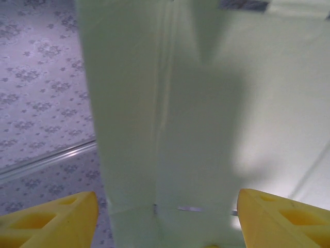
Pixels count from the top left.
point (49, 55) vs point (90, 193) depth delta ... 39.7 centimeters
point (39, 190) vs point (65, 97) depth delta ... 10.2 centimeters
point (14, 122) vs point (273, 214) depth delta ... 51.3 centimeters
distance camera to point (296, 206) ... 7.2 centimeters
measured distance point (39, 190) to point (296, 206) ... 82.7 centimeters
